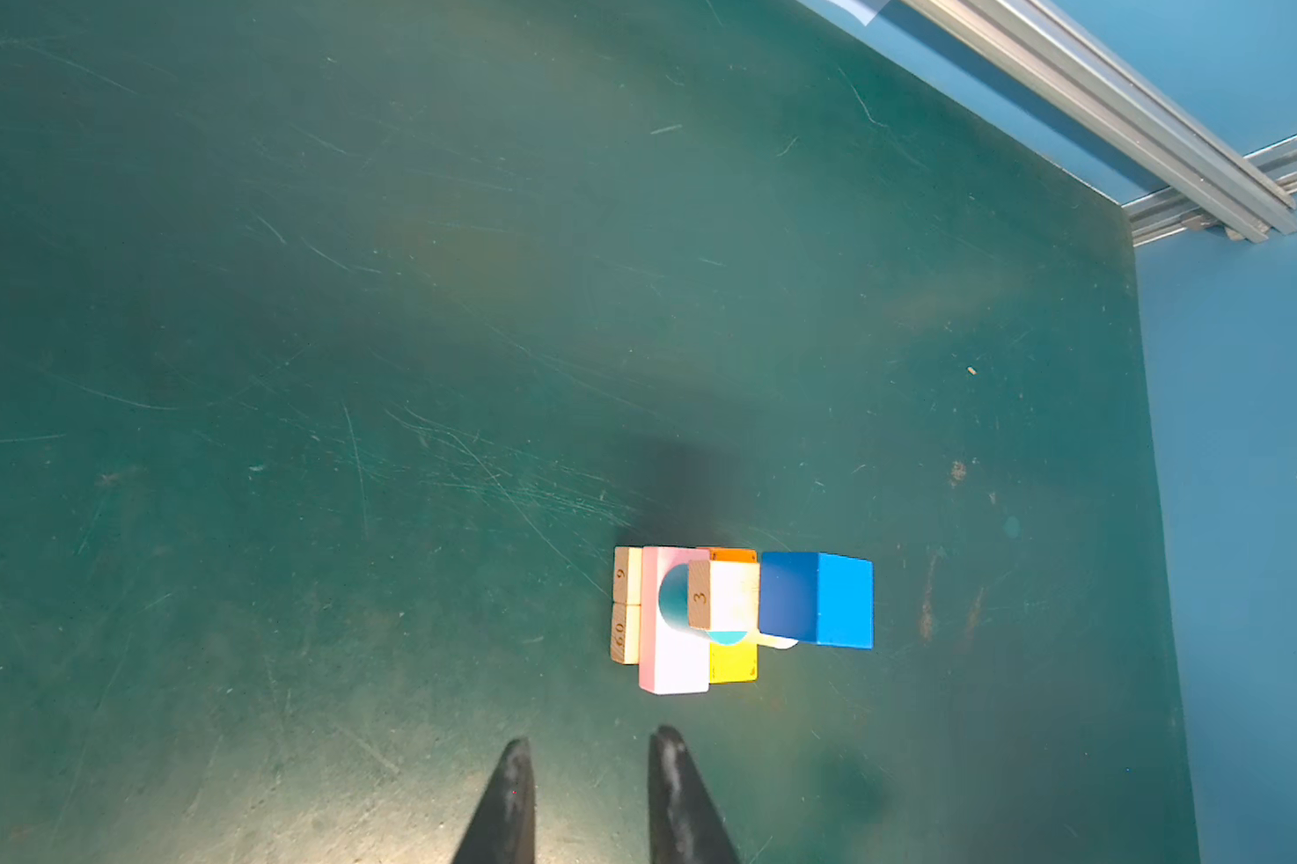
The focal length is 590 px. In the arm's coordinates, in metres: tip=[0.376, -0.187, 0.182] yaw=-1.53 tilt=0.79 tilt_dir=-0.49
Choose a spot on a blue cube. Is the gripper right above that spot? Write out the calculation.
Blue cube: pixel (815, 588)
Going straight down, the gripper lands at: (397, 620)
Gap right in the picture ≈ 0.128 m
Gap up in the picture ≈ 0.013 m
Picture right, in the arm's axes = (cos(yaw), sin(yaw)) = (cos(-1.53), sin(-1.53)) = (0.041, -0.999)
Picture up, in the arm's axes = (-sin(yaw), cos(yaw)) = (0.999, 0.041)
Move = gap right * picture right + gap up * picture up = 0.128 * (0.041, -0.999) + 0.013 * (0.999, 0.041) = (0.018, -0.127) m
New position = tip + move = (0.376, -0.187) + (0.018, -0.127) = (0.394, -0.314) m
Distance to move = sqrt(0.018^2 + (-0.127)^2) = 0.128 m
Lined up (within 0.02 m)? 0.128 >= 0.02, so no
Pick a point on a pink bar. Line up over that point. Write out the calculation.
Pink bar: pixel (674, 668)
Going straight down, the gripper lands at: (397, 620)
Gap right in the picture ≈ 0.115 m
Gap up in the picture ≈ -0.024 m
Picture right, in the arm's axes = (cos(yaw), sin(yaw)) = (cos(-1.53), sin(-1.53)) = (0.041, -0.999)
Picture up, in the arm's axes = (-sin(yaw), cos(yaw)) = (0.999, 0.041)
Move = gap right * picture right + gap up * picture up = 0.115 * (0.041, -0.999) + (-0.024) * (0.999, 0.041) = (-0.019, -0.116) m
New position = tip + move = (0.376, -0.187) + (-0.019, -0.116) = (0.357, -0.303) m
Distance to move = sqrt((-0.019)^2 + (-0.116)^2) = 0.118 m
Lined up before moving (within 0.02 m)? 0.118 >= 0.02, so no
